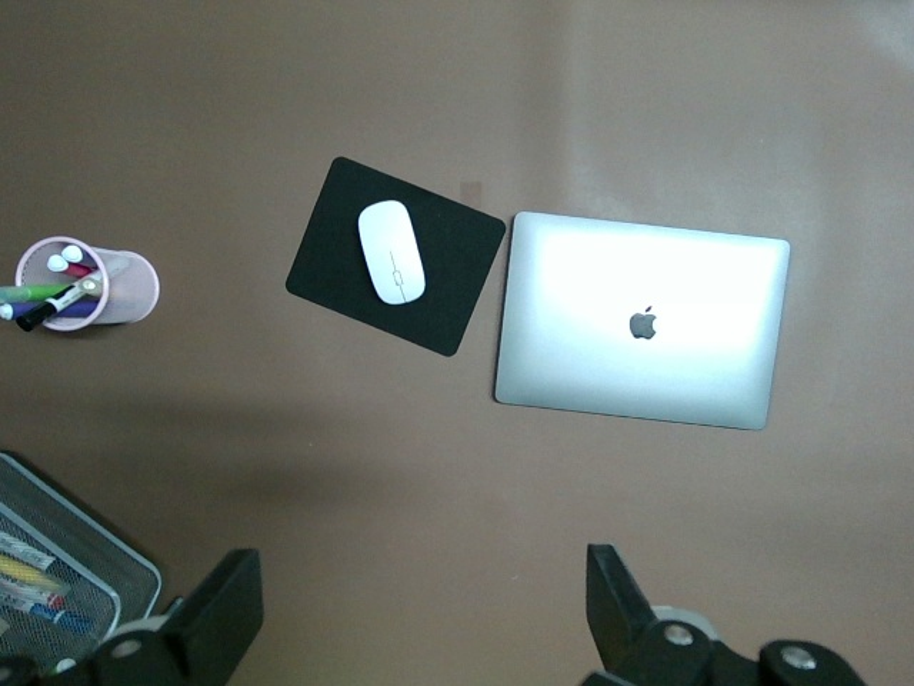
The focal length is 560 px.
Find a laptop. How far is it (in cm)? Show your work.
Position in the image: (633, 320)
Edge pixels: (505, 306), (777, 336)
Size in pixels = sqrt((777 - 505)^2 + (336 - 306)^2) = 274 px
True size: about 30.1 cm
Depth = focal length * true size / size in pixels = 560 * 30.1 / 274 = 61.5 cm
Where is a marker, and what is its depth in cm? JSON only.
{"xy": [59, 265], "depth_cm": 50.4}
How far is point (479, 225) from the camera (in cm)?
61.2
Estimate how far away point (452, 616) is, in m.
0.64
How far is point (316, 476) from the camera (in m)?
0.64
